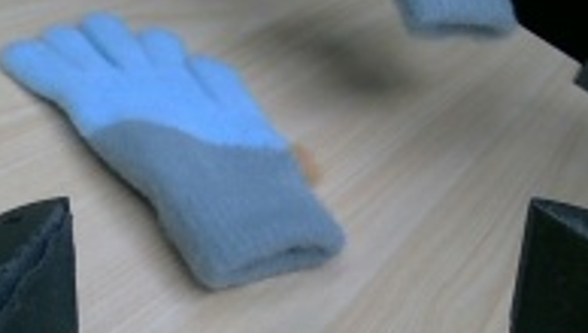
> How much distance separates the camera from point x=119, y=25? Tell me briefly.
Roughly 262 millimetres.
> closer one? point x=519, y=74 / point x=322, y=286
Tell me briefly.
Going with point x=322, y=286.
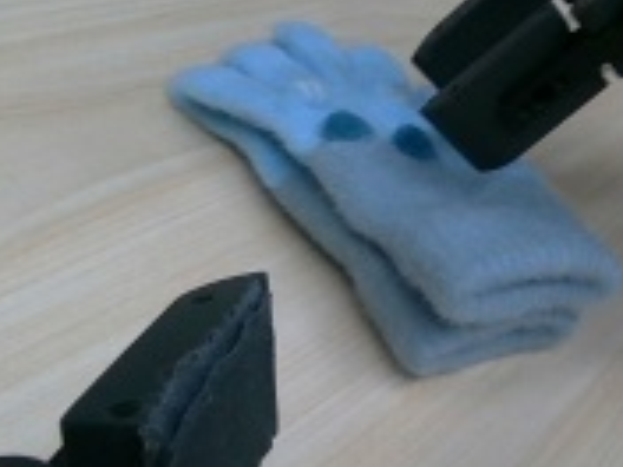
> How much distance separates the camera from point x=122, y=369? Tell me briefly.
Roughly 78 millimetres.
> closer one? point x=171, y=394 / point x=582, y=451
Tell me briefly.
Going with point x=171, y=394.
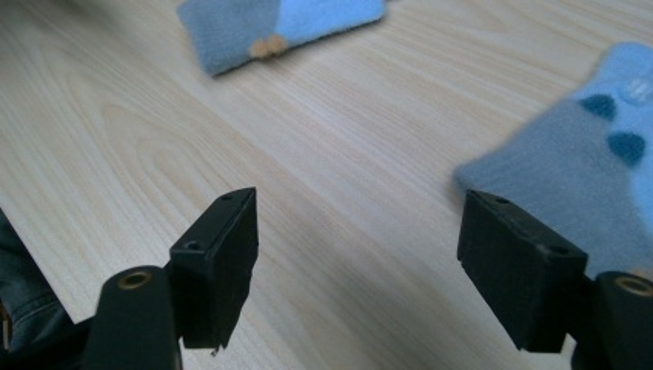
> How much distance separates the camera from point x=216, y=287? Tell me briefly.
Roughly 65 millimetres.
